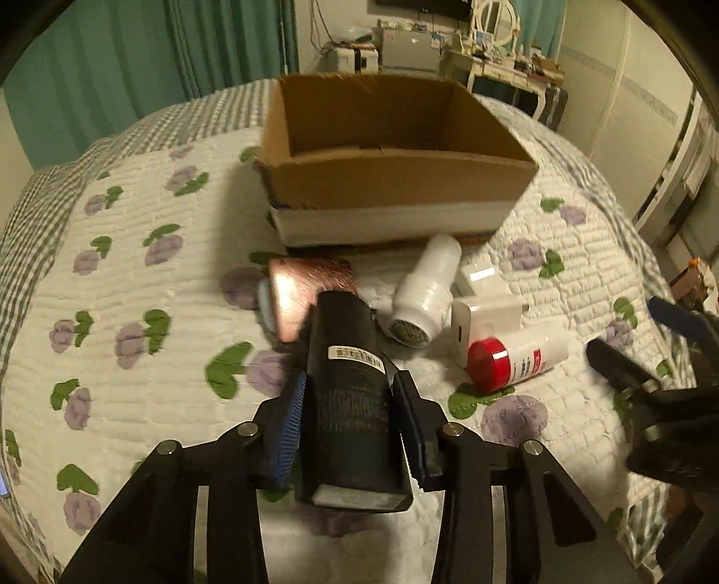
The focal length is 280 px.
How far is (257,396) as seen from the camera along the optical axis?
0.534ft

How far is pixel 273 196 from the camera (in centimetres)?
16.3

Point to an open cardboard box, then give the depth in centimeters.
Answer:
(387, 157), 14.7 centimeters

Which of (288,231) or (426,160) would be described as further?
(288,231)

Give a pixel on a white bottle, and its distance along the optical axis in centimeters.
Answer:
(425, 292), 18.4 centimeters

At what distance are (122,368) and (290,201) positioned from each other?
19.3 centimetres

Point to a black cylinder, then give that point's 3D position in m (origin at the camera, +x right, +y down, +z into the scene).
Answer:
(348, 387), at (0.000, 0.031, 0.104)

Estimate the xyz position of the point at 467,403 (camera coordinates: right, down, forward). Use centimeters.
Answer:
(7.3, 6.1, 15.3)

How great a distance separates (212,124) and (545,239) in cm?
50.2

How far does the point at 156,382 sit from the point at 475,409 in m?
0.22

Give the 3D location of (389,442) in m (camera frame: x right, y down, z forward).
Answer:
(0.014, 0.049, 0.090)

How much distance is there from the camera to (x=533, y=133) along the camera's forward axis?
1.184ft

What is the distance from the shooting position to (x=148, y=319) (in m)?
0.19

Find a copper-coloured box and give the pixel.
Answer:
(310,288)

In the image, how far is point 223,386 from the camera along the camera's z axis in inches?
6.47

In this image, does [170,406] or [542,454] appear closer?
[542,454]

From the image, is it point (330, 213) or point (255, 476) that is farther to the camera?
point (330, 213)

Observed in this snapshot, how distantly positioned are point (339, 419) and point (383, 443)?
0.02 metres

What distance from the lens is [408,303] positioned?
7.04 inches

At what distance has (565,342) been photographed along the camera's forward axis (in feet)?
0.54

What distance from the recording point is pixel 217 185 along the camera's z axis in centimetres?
27.3
